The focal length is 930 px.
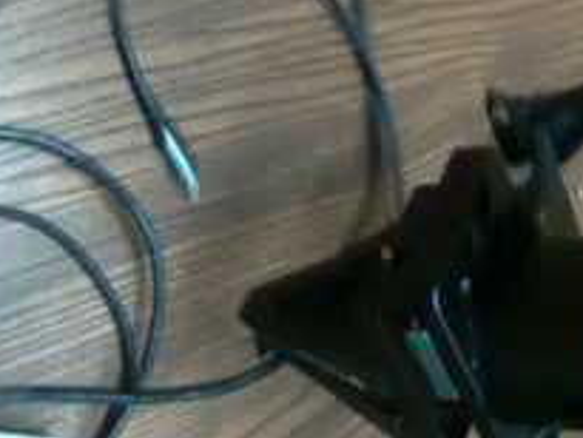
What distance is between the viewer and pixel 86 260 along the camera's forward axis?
37.1 centimetres

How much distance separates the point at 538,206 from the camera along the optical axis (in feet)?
1.050

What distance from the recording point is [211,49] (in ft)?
1.329

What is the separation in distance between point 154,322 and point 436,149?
0.173 m

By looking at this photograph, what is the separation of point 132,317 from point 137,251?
26mm

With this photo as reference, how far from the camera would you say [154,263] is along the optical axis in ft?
1.262

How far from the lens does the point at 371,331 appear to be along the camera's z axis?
27.0cm

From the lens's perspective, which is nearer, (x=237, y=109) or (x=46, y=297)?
(x=46, y=297)

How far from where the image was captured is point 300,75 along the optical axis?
16.89 inches

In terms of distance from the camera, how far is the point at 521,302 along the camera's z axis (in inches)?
10.34

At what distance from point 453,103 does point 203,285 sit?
170 millimetres

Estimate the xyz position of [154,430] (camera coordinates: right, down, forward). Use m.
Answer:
(-0.055, 0.085, 0.382)

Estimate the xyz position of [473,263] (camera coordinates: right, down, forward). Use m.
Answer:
(0.051, 0.012, 0.261)

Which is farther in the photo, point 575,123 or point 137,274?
point 137,274

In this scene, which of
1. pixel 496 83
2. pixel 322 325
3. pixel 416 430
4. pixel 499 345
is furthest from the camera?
pixel 496 83

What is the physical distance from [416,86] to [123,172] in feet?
0.537

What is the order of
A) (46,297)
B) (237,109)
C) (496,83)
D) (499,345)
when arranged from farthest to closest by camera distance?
(496,83) > (237,109) > (46,297) > (499,345)

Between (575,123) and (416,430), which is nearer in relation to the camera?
(416,430)

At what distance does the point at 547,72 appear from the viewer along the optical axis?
0.516 m

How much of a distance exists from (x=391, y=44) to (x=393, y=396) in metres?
0.225

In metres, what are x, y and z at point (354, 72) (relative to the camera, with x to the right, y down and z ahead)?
(0.030, -0.071, 0.445)

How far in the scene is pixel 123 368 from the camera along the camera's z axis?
37.6 cm

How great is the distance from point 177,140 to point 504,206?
0.532 ft
